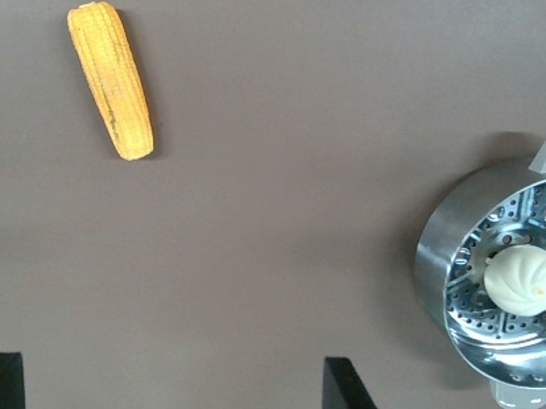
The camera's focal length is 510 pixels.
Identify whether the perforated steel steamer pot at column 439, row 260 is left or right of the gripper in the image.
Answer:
Right.
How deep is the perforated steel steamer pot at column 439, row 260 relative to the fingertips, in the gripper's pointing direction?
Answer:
35 cm.
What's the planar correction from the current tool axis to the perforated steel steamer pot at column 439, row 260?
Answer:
Right: 25 cm; down: 6 cm.
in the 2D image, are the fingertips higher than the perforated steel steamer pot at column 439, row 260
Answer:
No.
